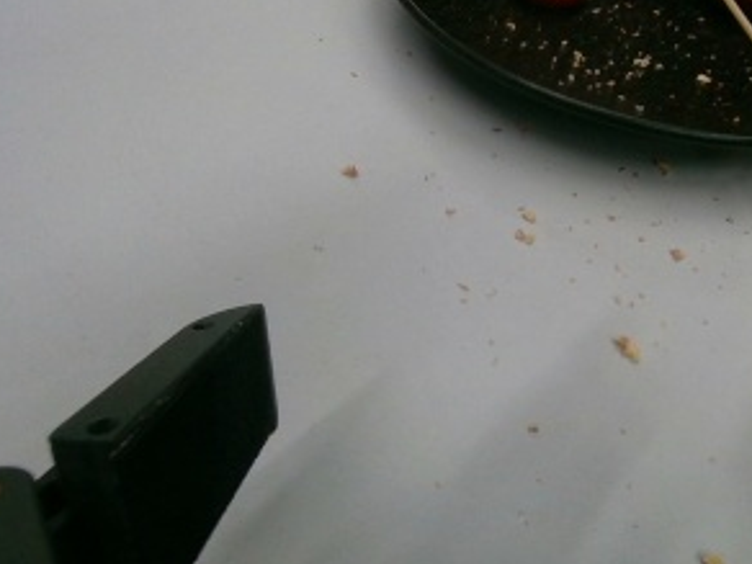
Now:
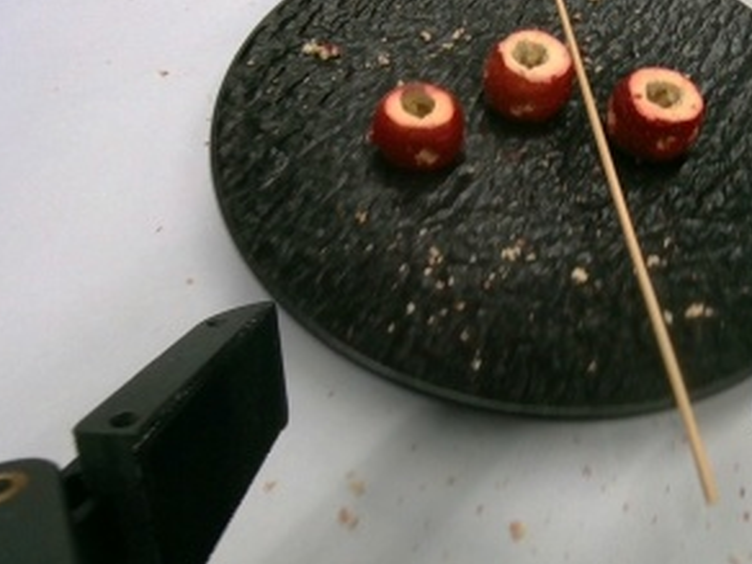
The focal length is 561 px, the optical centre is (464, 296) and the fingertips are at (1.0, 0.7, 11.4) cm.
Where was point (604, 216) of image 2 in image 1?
[715, 48]
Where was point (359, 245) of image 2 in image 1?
[514, 41]
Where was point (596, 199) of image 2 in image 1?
[705, 38]
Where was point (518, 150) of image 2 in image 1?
[632, 2]
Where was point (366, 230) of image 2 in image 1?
[517, 36]
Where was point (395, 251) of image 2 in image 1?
[544, 50]
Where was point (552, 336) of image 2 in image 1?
[692, 107]
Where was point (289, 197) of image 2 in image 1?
[449, 3]
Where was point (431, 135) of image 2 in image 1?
out of view
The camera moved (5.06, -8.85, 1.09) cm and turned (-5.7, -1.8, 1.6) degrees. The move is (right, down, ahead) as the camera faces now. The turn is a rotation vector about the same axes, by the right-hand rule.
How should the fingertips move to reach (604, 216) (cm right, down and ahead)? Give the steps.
Same point in image 1: (715, 48)
Lens distortion: small
With the camera's turn undone = (715, 48) rotated by (5.7, 1.8, -1.6) degrees = (742, -34)
Shift in y = -34 - 216 = -250 px
Pixels from centre = -34 - 296 = -330 px
Depth = (focal length * move down - pixels from centre * move ahead) / shift = (561 * (-8.85) - (-330) * 1.09) / (-250) = (-4964.85 - (-359.7)) / (-250) = -4605.15 / (-250) = 18.4 cm
Right of the camera = (x - centre x) * depth / focal length = (604 - 464) * 18.4 / 561 = 4.6 cm
Down from the camera = (y - centre y) * depth / focal length = (216 - 296) * 18.4 / 561 = -2.6 cm
Offset = (right, down, depth) - fingertips = (4.6, -2.6, 18.4) - (1.0, 0.7, 11.4) = (3.6, -3.3, 7.0) cm
Would the fingertips close on that exact spot? no
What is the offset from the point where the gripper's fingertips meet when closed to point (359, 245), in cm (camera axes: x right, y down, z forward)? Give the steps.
Same point in image 1: (514, 41)
Lens distortion: small
With the camera's turn undone = (514, 41) rotated by (5.7, 1.8, -1.6) degrees = (527, -32)
Shift in y = -32 - 245 = -277 px
Pixels from centre = -32 - 296 = -328 px
Depth = (focal length * move down - pixels from centre * move ahead) / shift = (561 * (-8.85) - (-328) * 1.09) / (-277) = (-4964.85 - (-357.52)) / (-277) = -4607.33 / (-277) = 16.6 cm
Right of the camera = (x - centre x) * depth / focal length = (359 - 464) * 16.6 / 561 = -3.1 cm
Down from the camera = (y - centre y) * depth / focal length = (245 - 296) * 16.6 / 561 = -1.5 cm
Offset = (right, down, depth) - fingertips = (-3.1, -1.5, 16.6) - (1.0, 0.7, 11.4) = (-4.1, -2.2, 5.2) cm
Would the fingertips close on that exact spot? no
